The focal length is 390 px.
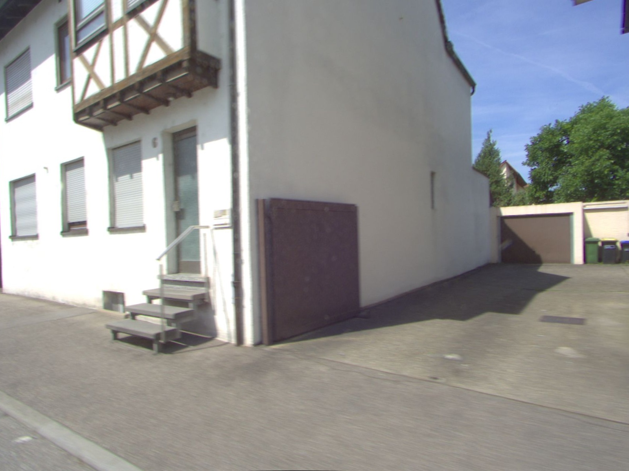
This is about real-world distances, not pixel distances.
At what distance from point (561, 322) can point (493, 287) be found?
4.62 meters

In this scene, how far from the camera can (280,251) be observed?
5148mm

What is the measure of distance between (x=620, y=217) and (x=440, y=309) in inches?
569

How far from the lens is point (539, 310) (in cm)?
755

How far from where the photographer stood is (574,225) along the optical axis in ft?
57.1

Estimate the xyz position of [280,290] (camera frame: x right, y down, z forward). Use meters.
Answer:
(-0.46, 0.71, 5.16)

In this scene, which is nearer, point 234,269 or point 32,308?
point 234,269

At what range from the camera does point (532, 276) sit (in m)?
13.2

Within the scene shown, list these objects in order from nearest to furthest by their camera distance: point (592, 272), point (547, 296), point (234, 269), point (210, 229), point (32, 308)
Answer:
point (234, 269), point (210, 229), point (32, 308), point (547, 296), point (592, 272)

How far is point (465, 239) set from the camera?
46.4 ft

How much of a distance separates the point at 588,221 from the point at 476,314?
14.1m

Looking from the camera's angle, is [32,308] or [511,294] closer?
[32,308]

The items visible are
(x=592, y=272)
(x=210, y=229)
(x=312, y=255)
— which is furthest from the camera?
(x=592, y=272)

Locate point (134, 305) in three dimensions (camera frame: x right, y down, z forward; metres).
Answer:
(-3.06, 1.14, 6.39)

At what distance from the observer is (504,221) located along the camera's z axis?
18.7m

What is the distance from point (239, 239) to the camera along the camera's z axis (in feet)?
16.0

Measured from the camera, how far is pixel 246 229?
4872 millimetres

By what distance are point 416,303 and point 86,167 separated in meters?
7.08

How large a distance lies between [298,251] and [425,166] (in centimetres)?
614

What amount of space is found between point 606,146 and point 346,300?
33.2 meters

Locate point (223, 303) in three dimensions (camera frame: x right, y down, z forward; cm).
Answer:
(-124, 89, 515)

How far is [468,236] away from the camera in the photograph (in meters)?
14.6

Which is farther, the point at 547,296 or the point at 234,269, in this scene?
the point at 547,296
